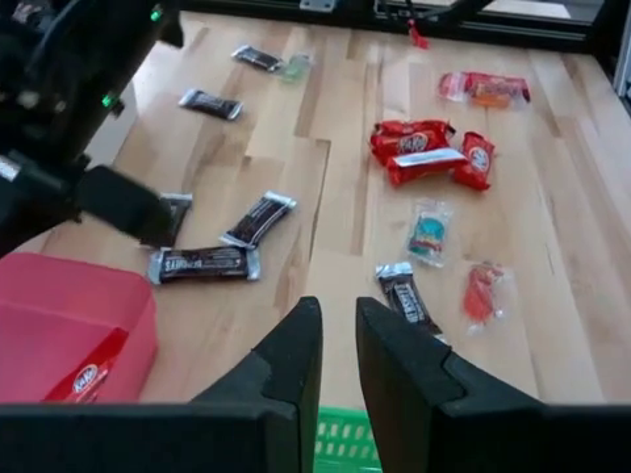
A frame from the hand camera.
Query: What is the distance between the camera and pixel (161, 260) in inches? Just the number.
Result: 13.5
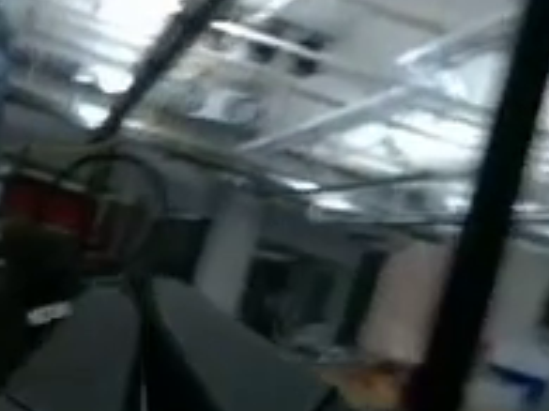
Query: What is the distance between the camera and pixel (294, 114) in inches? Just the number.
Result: 192.5
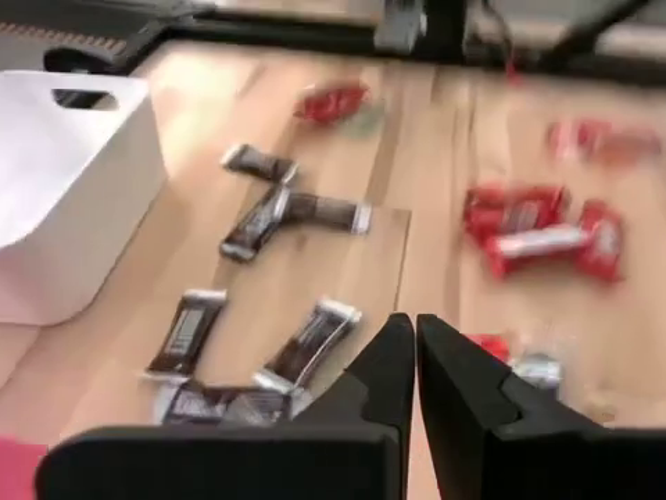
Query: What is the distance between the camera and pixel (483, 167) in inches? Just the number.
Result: 16.5
